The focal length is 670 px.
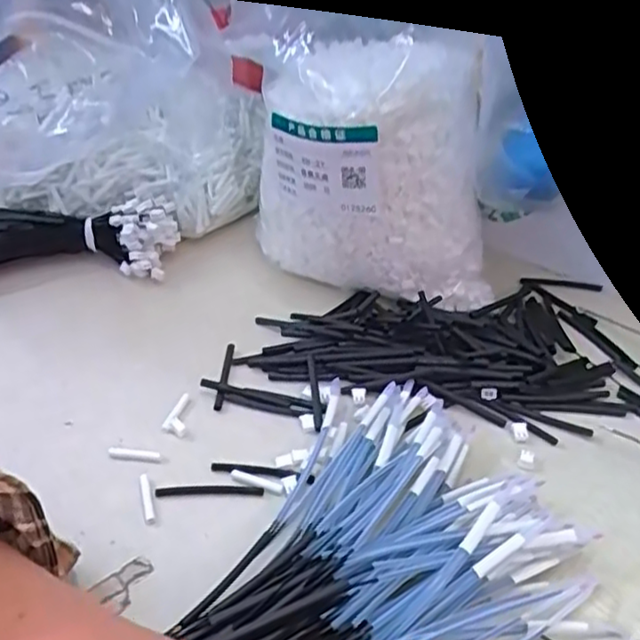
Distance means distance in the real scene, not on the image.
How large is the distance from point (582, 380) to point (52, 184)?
378 mm

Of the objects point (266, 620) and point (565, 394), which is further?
point (565, 394)

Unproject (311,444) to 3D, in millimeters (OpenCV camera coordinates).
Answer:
(-4, 61, 329)

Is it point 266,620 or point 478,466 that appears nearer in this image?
point 266,620

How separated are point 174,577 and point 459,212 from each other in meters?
0.245

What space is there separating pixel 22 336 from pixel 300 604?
30.0 cm

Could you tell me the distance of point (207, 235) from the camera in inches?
18.98

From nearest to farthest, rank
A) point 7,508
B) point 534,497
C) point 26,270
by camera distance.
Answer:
point 7,508 → point 534,497 → point 26,270

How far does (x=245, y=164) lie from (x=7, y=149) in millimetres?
168

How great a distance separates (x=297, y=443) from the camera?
1.077 feet

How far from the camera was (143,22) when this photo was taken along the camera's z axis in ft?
1.074

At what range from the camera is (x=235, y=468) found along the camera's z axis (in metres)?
0.315

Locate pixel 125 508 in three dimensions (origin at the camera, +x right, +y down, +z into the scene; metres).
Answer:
(-0.087, 0.084, 0.300)

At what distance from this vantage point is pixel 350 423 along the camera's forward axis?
1.106 ft

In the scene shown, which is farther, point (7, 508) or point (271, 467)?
point (271, 467)

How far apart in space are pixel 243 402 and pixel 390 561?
12.8 centimetres

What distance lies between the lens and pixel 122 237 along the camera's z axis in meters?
0.434

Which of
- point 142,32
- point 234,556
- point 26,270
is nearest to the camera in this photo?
point 234,556

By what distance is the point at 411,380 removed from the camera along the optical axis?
0.352 metres

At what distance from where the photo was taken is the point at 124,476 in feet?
1.031

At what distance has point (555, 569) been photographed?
0.271 metres

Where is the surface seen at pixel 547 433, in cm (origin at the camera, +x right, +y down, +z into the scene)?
(11.3, 5.6, 33.3)

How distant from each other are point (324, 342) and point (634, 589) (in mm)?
189
